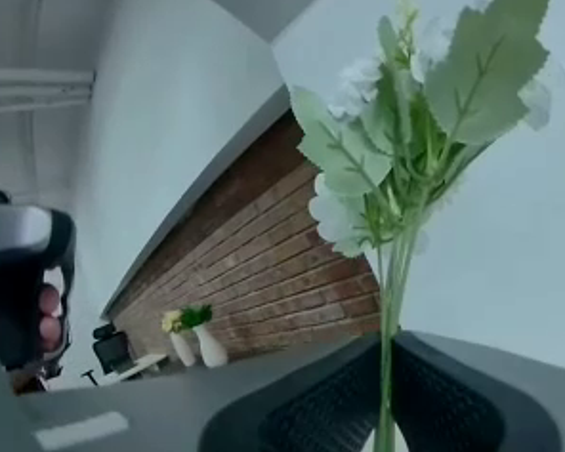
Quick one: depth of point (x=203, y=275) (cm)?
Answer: approx. 144 centimeters
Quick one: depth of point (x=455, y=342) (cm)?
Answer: approx. 40 centimeters
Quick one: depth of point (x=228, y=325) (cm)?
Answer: approx. 140 centimeters
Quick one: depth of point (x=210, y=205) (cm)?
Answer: approx. 121 centimeters
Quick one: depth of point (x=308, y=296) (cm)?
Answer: approx. 93 centimeters
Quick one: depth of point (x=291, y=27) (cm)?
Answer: approx. 50 centimeters
